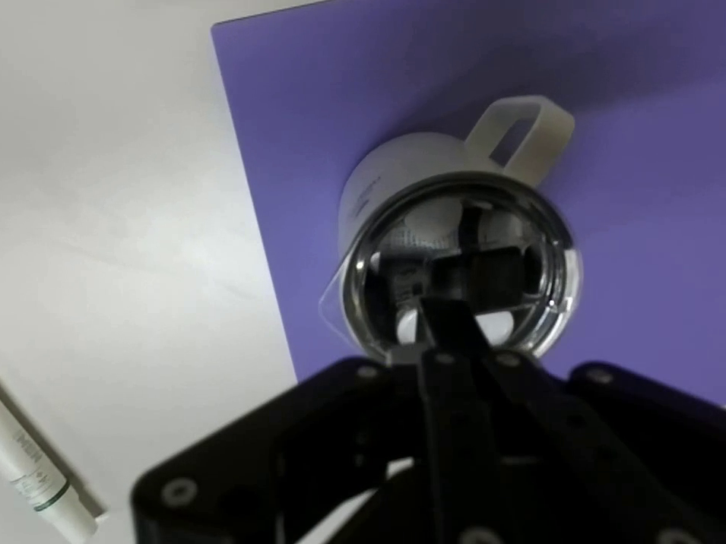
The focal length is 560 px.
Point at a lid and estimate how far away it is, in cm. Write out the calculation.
Location: (465, 241)
Edges: (339, 267), (580, 262)
Size in pixels = √((580 − 339)² + (267 − 262)²) = 241 px
Real size ≈ 8.3 cm
Depth = focal length × real size / size in pixels = 560 × 8.3 / 241 = 19.3 cm
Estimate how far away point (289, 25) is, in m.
0.255
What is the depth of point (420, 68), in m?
0.263
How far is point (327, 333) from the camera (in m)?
0.313
